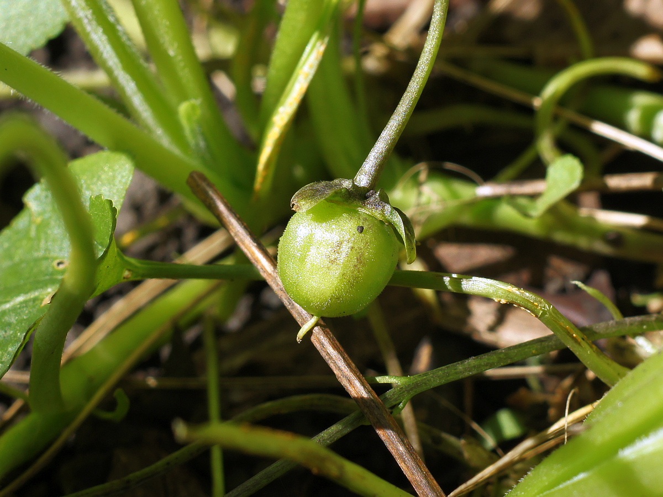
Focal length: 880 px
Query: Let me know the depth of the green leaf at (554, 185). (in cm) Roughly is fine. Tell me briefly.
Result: I'd estimate 7 cm.
